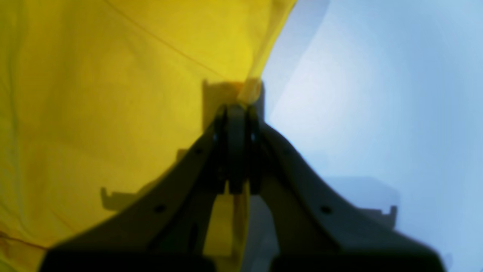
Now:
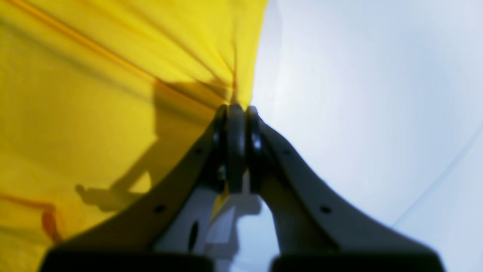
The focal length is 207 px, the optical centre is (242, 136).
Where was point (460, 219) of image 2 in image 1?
out of view
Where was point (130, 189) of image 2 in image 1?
hidden
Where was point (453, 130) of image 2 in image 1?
out of view
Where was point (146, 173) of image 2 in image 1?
hidden
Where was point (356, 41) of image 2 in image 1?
[459, 27]
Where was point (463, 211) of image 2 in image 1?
out of view
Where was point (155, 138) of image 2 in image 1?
hidden
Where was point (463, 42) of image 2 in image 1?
out of view
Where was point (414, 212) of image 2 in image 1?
out of view
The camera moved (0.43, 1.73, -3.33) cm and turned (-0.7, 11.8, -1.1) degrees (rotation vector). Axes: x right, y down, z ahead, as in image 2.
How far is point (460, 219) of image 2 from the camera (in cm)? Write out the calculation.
Match in image 1: out of view, so can't triangulate
Depth ≈ 19.6 cm
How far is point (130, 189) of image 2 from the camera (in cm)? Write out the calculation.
Match in image 1: hidden, so can't triangulate
Depth ≈ 14.9 cm
